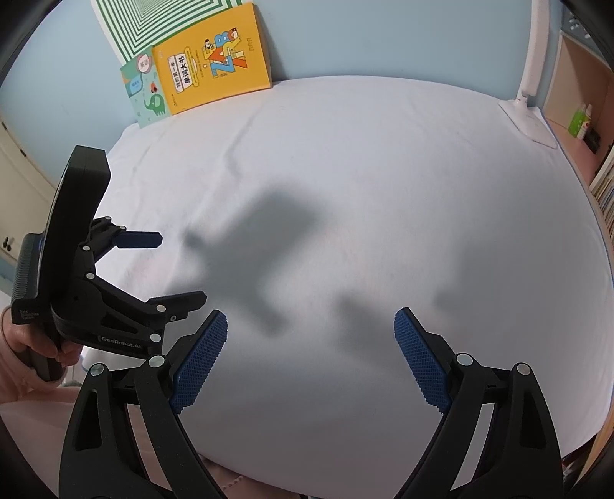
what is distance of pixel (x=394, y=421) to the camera ~5.7 inches
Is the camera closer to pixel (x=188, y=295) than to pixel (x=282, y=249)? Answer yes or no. yes
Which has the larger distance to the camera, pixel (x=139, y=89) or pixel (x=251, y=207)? pixel (x=139, y=89)
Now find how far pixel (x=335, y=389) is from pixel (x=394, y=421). ~2.3 inches
